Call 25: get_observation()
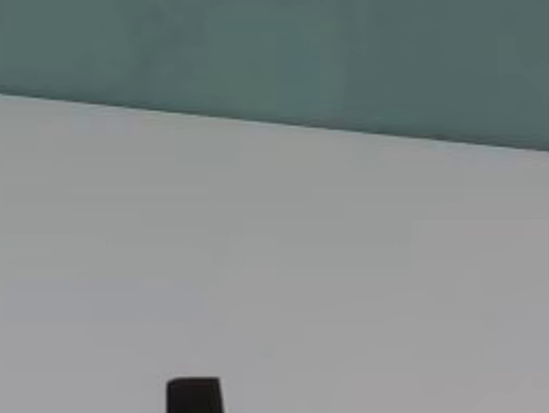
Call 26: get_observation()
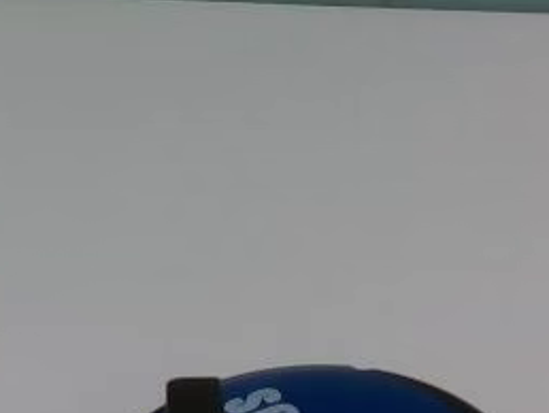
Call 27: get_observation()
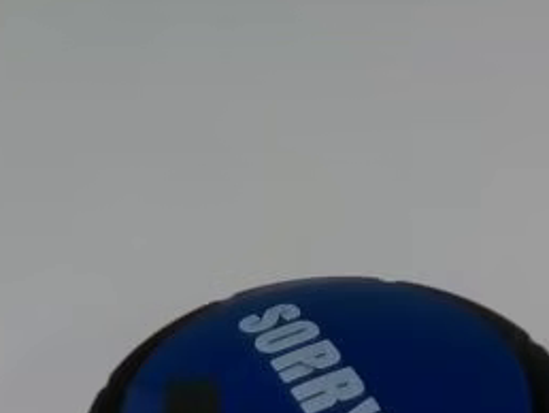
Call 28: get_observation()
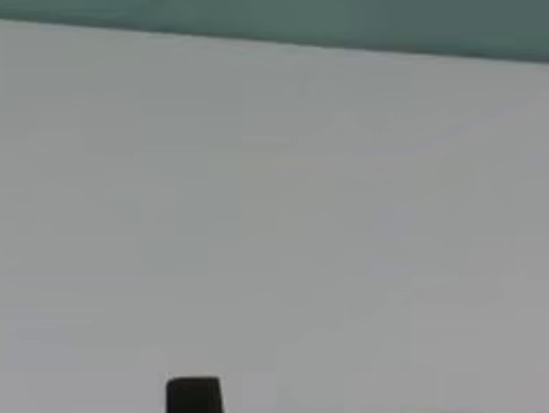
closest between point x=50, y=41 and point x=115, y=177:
point x=115, y=177
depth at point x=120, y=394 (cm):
35
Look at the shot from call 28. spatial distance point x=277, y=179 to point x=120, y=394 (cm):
13
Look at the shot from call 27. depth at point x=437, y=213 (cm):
30
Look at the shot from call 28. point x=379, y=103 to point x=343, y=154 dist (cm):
5
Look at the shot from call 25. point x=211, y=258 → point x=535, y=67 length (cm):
15
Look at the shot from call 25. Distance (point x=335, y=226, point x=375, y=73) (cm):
9
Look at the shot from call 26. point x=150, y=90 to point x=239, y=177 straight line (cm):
9
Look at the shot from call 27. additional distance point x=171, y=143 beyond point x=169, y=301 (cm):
6
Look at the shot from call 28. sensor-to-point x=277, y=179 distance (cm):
46
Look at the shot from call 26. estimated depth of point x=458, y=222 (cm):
37
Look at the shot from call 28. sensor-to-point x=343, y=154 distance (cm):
47
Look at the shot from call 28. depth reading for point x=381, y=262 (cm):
40
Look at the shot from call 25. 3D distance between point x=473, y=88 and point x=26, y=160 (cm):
19
